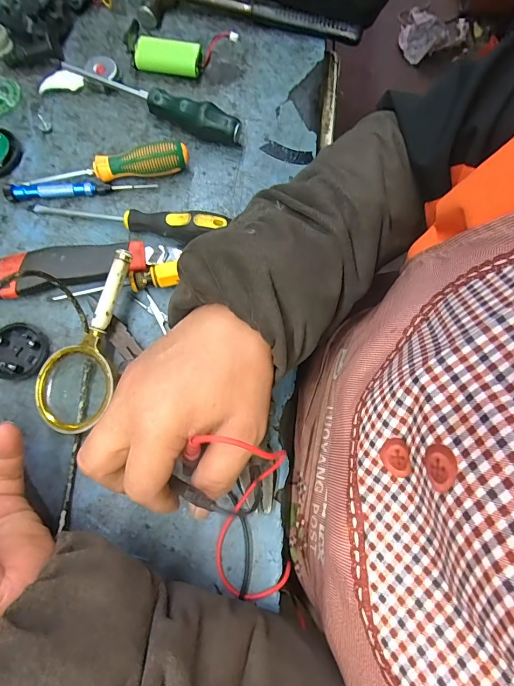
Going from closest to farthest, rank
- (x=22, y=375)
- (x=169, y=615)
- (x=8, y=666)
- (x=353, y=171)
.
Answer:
(x=8, y=666)
(x=169, y=615)
(x=353, y=171)
(x=22, y=375)

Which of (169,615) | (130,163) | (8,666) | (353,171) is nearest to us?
(8,666)

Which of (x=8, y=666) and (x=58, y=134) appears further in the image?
(x=58, y=134)

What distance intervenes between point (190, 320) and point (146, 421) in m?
0.072

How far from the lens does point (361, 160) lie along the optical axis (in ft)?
0.929

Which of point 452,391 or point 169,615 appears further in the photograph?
point 169,615

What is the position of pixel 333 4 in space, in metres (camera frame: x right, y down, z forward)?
(0.086, -0.381, 0.439)

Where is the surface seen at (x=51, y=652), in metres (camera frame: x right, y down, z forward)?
(-0.089, 0.134, 0.169)

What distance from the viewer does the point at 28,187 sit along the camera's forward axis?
14.52 inches

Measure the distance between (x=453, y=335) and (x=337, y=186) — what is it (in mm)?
147

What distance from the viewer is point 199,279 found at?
242 millimetres

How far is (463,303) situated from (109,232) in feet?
1.021

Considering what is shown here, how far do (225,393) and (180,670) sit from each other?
5.30 inches

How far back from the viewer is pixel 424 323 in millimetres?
207

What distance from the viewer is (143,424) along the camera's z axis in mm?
212

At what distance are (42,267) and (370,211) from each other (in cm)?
27.5

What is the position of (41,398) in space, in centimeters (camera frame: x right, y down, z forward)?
(-17.4, 4.4, 31.4)

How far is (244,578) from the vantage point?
0.290 meters

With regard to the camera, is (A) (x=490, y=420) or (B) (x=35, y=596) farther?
(B) (x=35, y=596)

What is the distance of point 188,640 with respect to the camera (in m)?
0.199

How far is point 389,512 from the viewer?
176mm

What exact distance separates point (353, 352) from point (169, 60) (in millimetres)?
380

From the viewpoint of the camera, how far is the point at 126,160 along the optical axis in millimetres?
366
